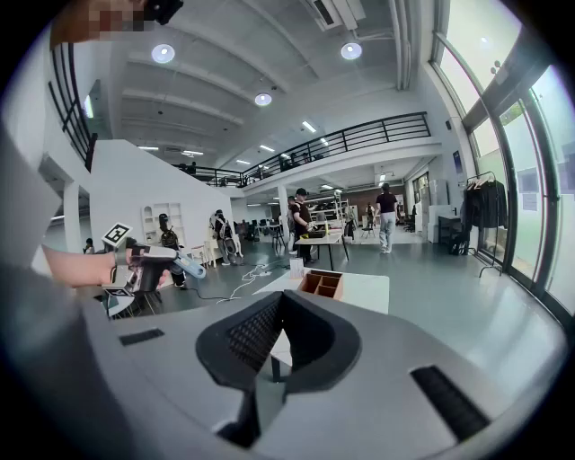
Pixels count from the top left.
Looking at the surface at 302,171 and the surface at 351,289, what sits nearer the lens is the surface at 351,289.
The camera is separated from the surface at 258,271 by 9.6 feet.
Of the surface at 224,204 and the surface at 401,189, the one nearer the lens is the surface at 224,204.
The surface at 403,278 and the surface at 394,244 differ in depth, and the closer of them is the surface at 403,278.
